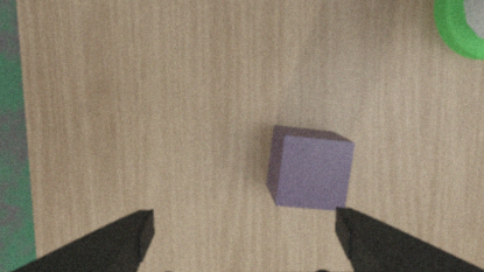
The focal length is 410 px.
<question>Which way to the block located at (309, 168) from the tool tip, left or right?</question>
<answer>right</answer>
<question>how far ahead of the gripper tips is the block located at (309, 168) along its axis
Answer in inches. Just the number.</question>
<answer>5.3</answer>
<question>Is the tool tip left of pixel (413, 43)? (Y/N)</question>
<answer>Y.</answer>
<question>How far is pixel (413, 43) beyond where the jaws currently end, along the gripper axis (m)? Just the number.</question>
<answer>0.203</answer>
